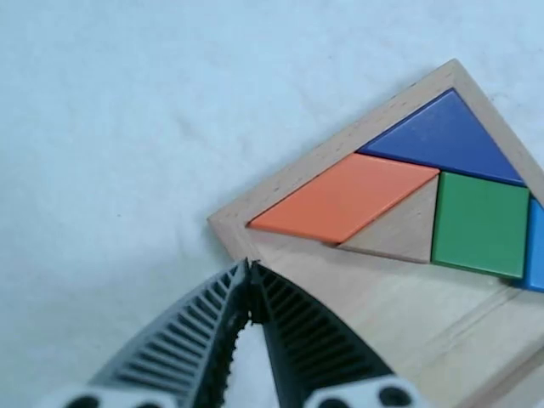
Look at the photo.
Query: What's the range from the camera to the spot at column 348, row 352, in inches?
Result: 3.5 inches
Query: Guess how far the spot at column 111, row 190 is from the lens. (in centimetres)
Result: 14.7 centimetres
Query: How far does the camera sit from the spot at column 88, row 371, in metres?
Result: 0.136 metres
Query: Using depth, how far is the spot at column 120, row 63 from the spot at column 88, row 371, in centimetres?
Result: 11.8 centimetres
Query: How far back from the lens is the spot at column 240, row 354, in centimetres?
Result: 13.9 centimetres
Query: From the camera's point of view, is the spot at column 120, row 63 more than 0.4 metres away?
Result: no
